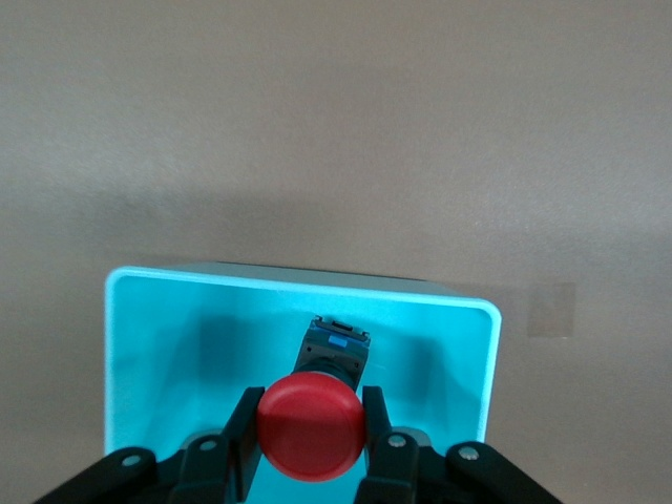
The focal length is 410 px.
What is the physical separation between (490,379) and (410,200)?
0.095m

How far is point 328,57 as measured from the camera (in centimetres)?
19.7

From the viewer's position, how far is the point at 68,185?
21.1cm

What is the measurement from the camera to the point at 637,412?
8.38 inches

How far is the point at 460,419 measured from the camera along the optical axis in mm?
169

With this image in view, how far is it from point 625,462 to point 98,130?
328 mm

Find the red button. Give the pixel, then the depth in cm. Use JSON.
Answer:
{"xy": [311, 428], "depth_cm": 13.6}

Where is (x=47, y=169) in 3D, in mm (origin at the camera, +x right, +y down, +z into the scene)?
(-152, -45, 210)

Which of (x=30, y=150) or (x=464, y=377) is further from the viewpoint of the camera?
(x=30, y=150)

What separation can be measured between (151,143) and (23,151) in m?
0.069

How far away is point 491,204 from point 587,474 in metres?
0.156

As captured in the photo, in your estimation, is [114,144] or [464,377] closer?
[464,377]

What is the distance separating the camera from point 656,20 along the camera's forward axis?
0.189m

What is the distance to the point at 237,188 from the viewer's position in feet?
0.679

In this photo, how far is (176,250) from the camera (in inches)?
8.36

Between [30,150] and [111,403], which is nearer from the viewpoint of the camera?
[111,403]

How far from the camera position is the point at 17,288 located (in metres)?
0.219

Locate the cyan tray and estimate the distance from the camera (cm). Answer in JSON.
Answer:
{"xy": [158, 337], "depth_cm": 17.6}

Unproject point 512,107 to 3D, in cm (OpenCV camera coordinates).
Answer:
(8.4, -7.2, 19.6)
